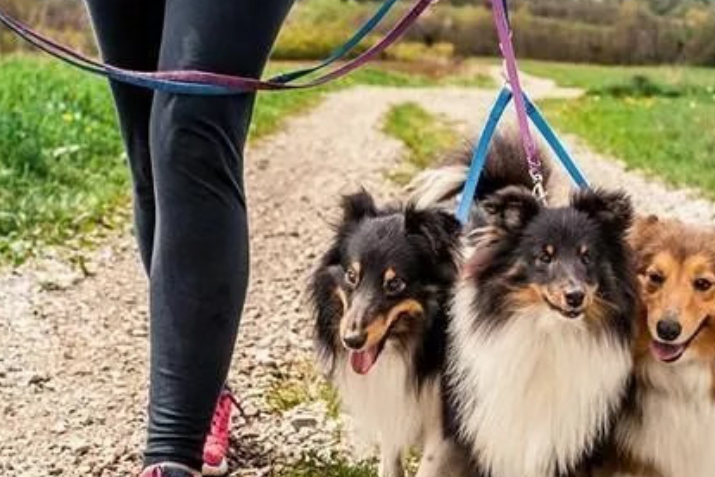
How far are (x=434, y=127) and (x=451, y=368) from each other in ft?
39.3

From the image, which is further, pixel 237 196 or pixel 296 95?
pixel 296 95

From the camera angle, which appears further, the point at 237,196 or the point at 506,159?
the point at 506,159

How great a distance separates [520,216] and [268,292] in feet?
11.1

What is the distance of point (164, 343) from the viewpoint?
122 inches

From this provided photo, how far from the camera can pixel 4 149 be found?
837 cm

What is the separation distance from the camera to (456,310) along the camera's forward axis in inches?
127

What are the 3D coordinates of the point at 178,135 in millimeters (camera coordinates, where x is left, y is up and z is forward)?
(425, 245, 2957)

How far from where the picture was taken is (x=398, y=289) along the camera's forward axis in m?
3.24

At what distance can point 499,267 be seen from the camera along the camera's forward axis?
3102mm

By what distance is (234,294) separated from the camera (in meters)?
3.12

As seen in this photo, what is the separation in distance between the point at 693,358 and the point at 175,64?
1.55 meters

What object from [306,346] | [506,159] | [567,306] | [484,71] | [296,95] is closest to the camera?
[567,306]

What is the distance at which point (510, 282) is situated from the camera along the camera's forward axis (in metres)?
3.07

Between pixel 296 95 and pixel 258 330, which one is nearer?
pixel 258 330

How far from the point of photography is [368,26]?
356 cm

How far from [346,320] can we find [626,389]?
2.50ft

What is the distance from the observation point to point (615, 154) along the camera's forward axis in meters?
13.6

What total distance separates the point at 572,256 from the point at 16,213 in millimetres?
4934

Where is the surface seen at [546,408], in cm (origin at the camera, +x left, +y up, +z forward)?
(-47, -43, 312)

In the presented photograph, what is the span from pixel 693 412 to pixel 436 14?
2983 centimetres

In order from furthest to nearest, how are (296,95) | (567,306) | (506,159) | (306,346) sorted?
1. (296,95)
2. (306,346)
3. (506,159)
4. (567,306)

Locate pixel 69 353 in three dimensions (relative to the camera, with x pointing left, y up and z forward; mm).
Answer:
(1233, -491, 5399)
